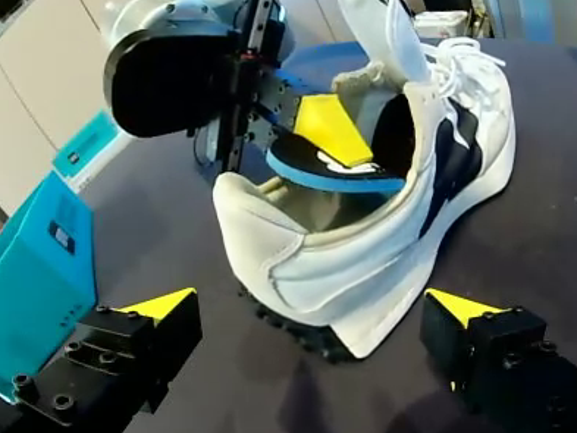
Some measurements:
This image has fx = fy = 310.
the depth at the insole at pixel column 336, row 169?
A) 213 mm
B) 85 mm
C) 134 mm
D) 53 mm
C
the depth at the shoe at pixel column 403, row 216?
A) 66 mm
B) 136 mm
B
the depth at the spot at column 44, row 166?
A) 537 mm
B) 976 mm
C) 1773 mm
C
